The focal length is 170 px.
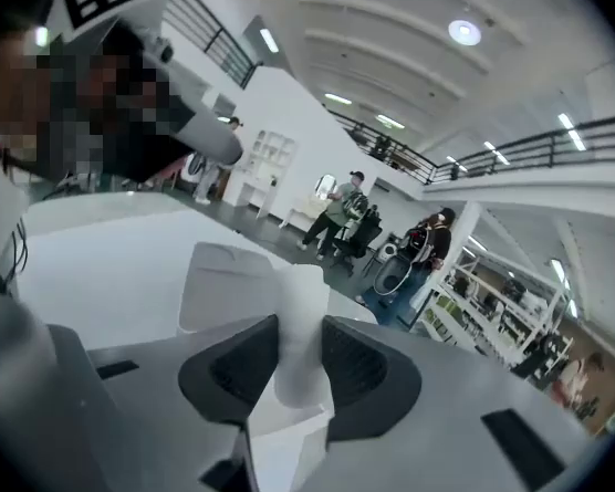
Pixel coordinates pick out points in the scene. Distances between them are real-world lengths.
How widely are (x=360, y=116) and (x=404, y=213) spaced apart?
4.907 meters

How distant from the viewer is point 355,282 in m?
2.807

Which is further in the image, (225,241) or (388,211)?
(388,211)

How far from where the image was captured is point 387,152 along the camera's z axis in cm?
445.4

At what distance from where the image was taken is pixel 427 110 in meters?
4.005

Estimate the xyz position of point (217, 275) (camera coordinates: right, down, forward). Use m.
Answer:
(-0.171, 0.058, 0.293)

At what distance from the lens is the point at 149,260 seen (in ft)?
1.023

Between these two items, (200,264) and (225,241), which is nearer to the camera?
(200,264)

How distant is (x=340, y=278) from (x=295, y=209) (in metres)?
1.648

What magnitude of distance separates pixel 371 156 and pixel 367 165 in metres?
1.646

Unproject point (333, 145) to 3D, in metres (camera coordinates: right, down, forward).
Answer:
(0.576, -2.179, 3.245)

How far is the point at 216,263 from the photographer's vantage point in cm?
31.9

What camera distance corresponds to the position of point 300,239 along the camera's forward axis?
11.136 feet

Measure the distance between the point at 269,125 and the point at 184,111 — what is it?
4.137 meters

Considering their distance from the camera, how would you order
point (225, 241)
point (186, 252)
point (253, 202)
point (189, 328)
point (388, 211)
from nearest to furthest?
point (189, 328) → point (186, 252) → point (225, 241) → point (253, 202) → point (388, 211)

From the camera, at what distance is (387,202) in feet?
17.187

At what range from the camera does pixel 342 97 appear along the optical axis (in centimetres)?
557.3

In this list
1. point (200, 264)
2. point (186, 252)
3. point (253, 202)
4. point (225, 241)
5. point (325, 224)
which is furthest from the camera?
point (253, 202)

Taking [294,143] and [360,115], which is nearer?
[294,143]

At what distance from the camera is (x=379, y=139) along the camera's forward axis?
4347 mm

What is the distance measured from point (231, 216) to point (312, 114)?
2.788 meters

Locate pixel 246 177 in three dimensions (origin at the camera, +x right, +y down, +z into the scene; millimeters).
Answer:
(-1282, -1428, 3190)

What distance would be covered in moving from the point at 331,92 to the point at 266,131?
4995 mm
